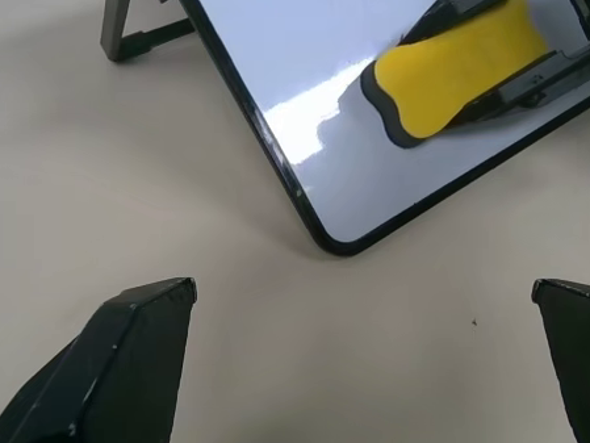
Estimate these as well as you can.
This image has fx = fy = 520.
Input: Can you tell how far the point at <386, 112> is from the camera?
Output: Roughly 182 millimeters
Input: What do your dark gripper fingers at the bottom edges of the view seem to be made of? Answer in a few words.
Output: Black plastic
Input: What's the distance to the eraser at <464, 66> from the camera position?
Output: Roughly 186 millimeters
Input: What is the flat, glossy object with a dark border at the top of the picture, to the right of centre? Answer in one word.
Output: Whiteboard
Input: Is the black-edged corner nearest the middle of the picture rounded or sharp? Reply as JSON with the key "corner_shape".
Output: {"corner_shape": "rounded"}
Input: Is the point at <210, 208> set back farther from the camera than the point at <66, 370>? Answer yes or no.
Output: Yes
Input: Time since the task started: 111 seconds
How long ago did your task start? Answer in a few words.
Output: 111 seconds ago
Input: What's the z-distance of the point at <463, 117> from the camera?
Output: Roughly 186 millimeters
